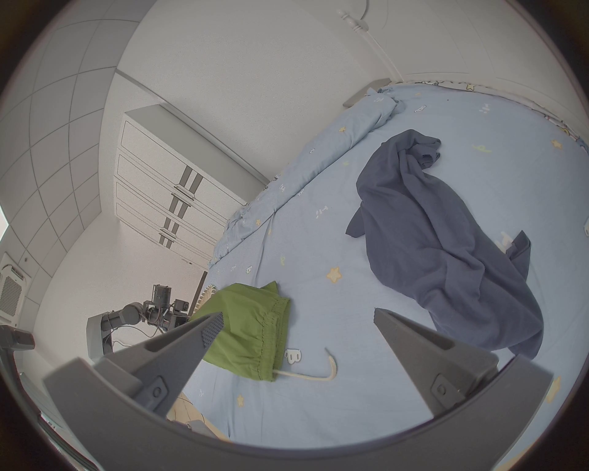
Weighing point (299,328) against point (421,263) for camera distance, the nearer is point (421,263).
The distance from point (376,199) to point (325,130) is 66.4 centimeters.
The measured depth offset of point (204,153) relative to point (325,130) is 56.9 centimeters.
